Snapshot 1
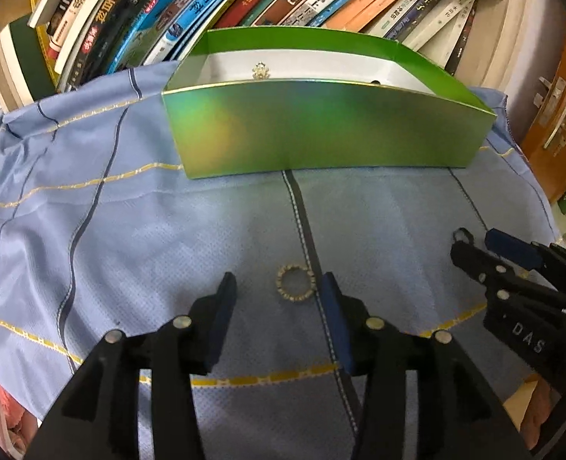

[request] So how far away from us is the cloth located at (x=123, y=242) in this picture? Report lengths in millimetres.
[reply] About 134 mm.
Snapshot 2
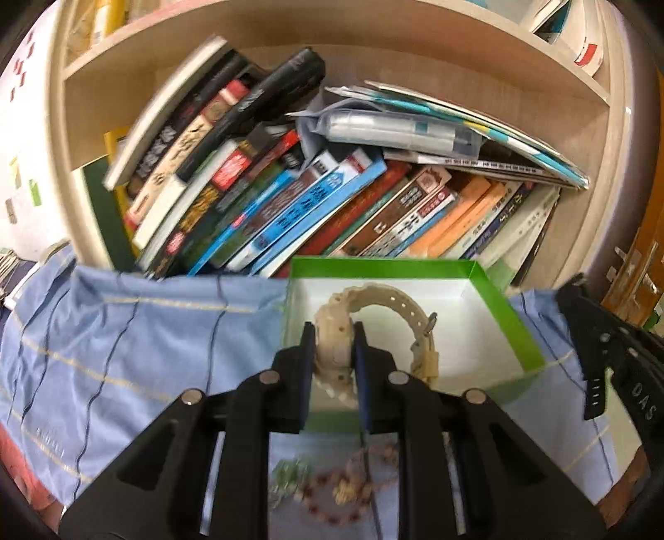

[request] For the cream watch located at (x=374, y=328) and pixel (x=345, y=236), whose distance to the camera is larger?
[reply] Pixel (x=345, y=236).
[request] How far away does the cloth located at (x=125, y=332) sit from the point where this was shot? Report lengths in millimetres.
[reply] About 272 mm.
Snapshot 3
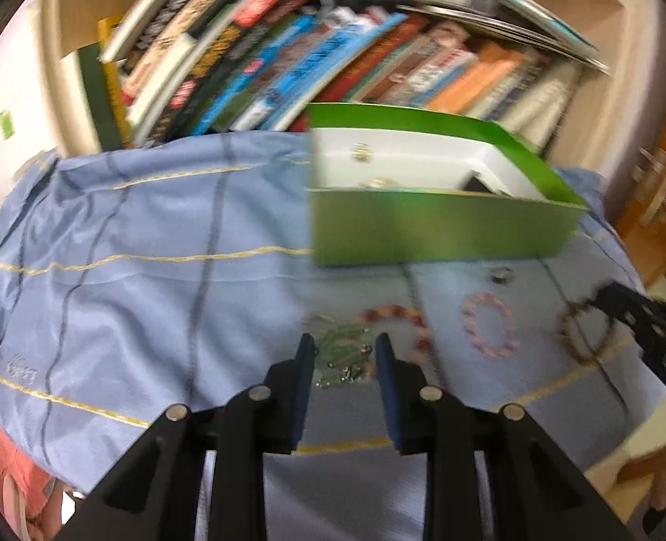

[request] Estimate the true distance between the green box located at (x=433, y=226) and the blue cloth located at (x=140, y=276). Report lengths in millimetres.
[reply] About 250 mm.
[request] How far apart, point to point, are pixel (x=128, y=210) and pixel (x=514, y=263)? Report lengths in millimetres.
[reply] About 443 mm.
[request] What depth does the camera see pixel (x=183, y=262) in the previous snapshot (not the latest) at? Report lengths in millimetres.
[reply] About 323 mm.
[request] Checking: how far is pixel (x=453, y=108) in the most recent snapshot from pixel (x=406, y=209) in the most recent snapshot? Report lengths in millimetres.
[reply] About 254 mm.
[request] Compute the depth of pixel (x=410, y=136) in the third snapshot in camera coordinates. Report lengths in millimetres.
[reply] About 333 mm.
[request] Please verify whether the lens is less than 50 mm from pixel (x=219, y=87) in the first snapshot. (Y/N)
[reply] N.
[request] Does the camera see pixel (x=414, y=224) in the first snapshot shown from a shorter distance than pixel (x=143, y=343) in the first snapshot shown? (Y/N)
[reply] N.
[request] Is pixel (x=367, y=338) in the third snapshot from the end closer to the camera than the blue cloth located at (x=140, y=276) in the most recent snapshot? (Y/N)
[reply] Y.
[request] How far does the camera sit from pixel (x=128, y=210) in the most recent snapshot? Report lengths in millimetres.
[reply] About 274 mm.
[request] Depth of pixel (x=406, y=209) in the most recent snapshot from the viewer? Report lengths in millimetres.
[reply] About 182 mm.
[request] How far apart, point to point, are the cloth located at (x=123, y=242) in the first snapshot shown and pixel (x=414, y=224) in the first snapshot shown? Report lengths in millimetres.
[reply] About 205 mm.
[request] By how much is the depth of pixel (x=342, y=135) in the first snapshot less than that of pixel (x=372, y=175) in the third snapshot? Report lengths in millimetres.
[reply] 170 mm.
